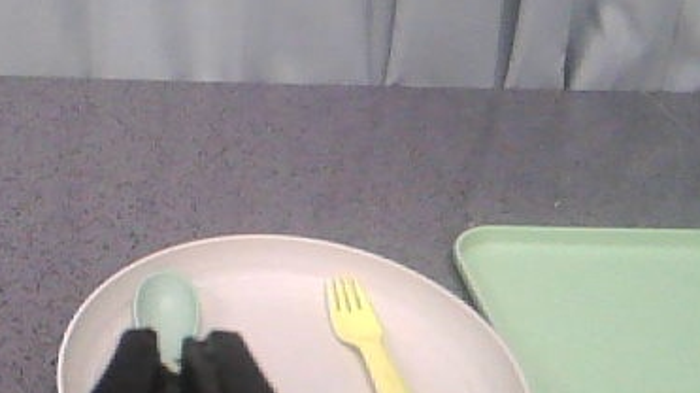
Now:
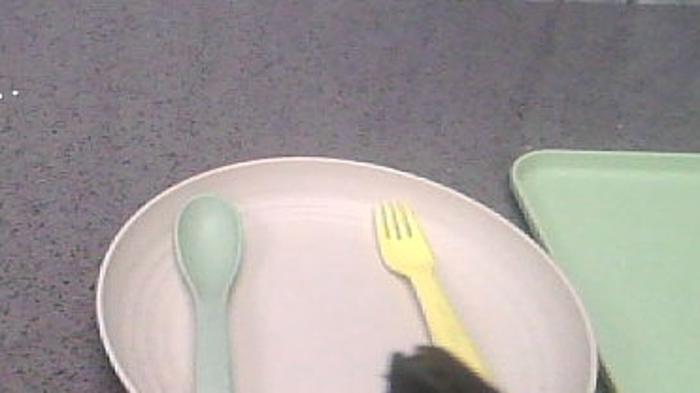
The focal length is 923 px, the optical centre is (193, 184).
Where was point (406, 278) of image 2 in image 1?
[356, 348]
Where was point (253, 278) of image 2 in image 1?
hidden
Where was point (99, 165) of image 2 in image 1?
[61, 245]
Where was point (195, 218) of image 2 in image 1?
[153, 294]
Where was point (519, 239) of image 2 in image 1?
[463, 311]
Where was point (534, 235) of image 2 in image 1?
[477, 307]
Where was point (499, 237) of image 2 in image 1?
[443, 308]
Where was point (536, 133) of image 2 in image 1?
[478, 211]
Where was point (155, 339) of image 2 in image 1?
out of view
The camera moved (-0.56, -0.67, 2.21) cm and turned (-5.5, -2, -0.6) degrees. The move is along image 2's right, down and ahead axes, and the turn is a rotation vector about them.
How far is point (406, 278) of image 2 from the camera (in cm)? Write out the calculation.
Same point in image 1: (356, 348)
Lens distortion: small
Corrected for the turn = (356, 348) rotated by (5.5, 2, 0.6) degrees = (386, 260)
Parallax in x = 386 - 406 = -20 px
Pixels from centre = 386 - 193 = 193 px
Depth = (focal length * move right - pixels from centre * move ahead) / parallax = (923 * (-0.56) - 193 * 2.21) / (-20) = (-516.88 - 426.53) / (-20) = -943.41 / (-20) = 47.2 cm
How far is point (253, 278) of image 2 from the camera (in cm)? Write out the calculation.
Same point in image 1: hidden, so can't triangulate
Depth ~ 47.5 cm
